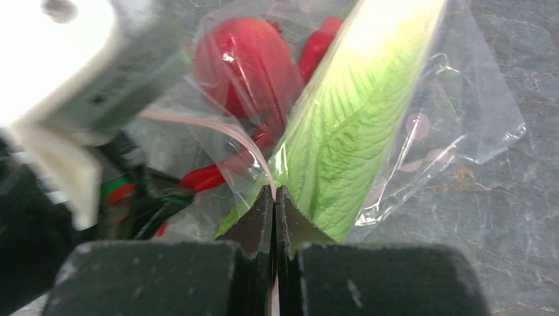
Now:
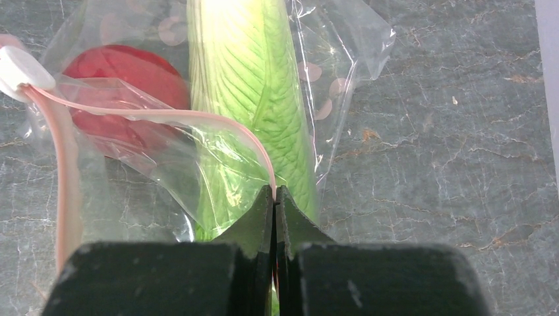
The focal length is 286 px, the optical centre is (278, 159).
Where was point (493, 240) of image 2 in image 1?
out of view
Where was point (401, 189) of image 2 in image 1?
[486, 233]
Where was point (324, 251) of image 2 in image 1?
on the gripper
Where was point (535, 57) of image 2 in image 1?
out of view
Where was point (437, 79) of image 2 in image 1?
[551, 129]
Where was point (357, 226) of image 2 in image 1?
hidden
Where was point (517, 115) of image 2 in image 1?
out of view
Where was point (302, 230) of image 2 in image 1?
on the gripper
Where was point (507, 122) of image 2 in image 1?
out of view
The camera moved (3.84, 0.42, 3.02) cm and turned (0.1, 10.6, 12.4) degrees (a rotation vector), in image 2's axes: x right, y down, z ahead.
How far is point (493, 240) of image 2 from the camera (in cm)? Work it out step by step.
Match in image 1: out of view, so can't triangulate
Depth by eye: about 29.6 cm
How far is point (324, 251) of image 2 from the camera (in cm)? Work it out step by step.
Match in image 1: it moves with the camera, so can't triangulate
Depth by eye: about 3.4 cm
